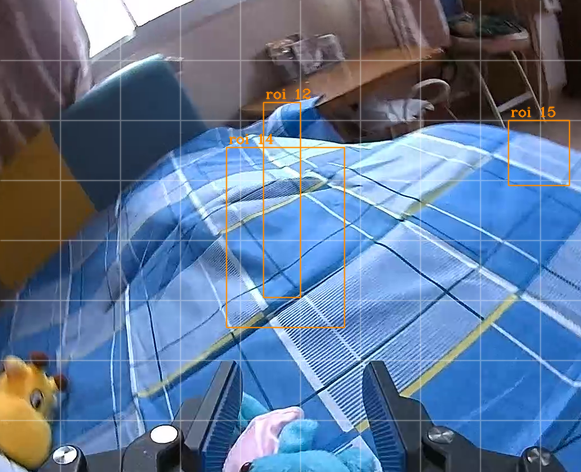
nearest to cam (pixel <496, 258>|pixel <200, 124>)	pixel <496, 258>
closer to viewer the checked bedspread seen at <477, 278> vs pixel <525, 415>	pixel <525, 415>
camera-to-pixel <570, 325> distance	0.18 m
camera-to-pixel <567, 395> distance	0.15 m
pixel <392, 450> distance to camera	0.07 m
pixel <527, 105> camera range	1.36 m
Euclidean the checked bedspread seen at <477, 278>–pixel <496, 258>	0.03 m
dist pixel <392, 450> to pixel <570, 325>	0.21 m
